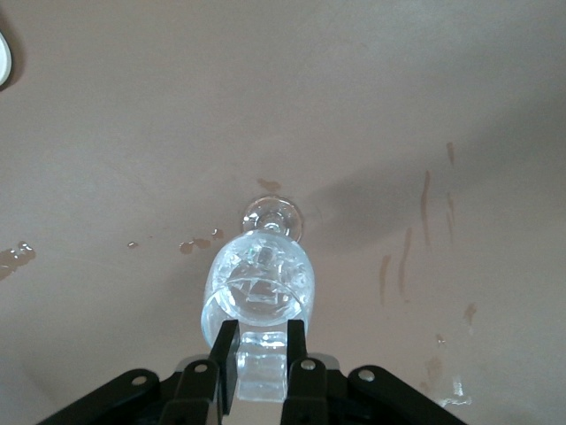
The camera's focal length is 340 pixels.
**Question:** Range to the point at (77, 193)?
**Answer:** 38.2 cm

**Question:** Roughly how much farther back than the point at (458, 40) is the point at (518, 342)?
**Answer:** 8.6 cm

**Question:** Of the two, the point at (57, 382) and the ice cube at pixel (263, 365), which is closest to the camera?
**Answer:** the ice cube at pixel (263, 365)

**Question:** Find the depth of the point at (121, 338).
**Answer:** 43.2 cm

**Question:** Give the depth of the point at (374, 73) relative to the camera.
**Answer:** 34.1 cm

**Question:** From the camera, how far is the point at (530, 195)?
**Answer:** 36.9 cm

**Question:** Find the distance between the point at (530, 195) and the ice cube at pixel (263, 365).
**Answer:** 36.2 cm

